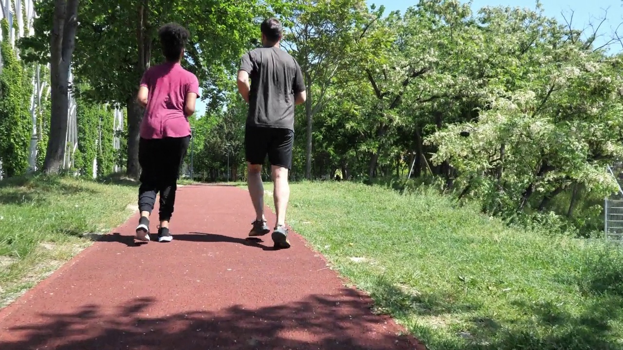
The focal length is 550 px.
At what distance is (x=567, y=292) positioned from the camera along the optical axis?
4418 millimetres

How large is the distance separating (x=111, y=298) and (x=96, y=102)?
19232mm

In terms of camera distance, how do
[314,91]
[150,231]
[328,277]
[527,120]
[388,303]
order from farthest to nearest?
[314,91] → [527,120] → [150,231] → [328,277] → [388,303]

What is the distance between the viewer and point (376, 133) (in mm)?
30016

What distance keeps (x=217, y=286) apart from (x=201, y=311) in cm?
50

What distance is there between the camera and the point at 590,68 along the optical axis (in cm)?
1630

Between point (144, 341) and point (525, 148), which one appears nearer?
point (144, 341)

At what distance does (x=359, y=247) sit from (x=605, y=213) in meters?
11.0

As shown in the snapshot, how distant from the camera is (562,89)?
1667 cm

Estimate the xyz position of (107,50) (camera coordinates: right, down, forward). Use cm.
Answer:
(-568, -347, 1530)

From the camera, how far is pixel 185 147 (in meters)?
4.99

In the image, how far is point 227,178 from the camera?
7419 cm

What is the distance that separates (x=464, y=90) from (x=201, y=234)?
19.7m

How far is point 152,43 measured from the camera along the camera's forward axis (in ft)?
60.2

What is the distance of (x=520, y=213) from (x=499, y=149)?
2.12 meters

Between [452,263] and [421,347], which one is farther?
[452,263]

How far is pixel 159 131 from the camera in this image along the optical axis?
4.83 metres

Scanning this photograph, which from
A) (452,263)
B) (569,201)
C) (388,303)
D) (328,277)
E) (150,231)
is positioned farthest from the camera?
(569,201)

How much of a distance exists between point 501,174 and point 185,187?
935cm

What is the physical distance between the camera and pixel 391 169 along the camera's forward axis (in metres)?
48.3

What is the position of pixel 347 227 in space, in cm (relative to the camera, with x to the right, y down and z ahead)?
(44, 64, 670)

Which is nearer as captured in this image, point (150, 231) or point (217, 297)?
point (217, 297)

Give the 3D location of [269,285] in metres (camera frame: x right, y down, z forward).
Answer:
(-0.28, 0.74, 3.66)
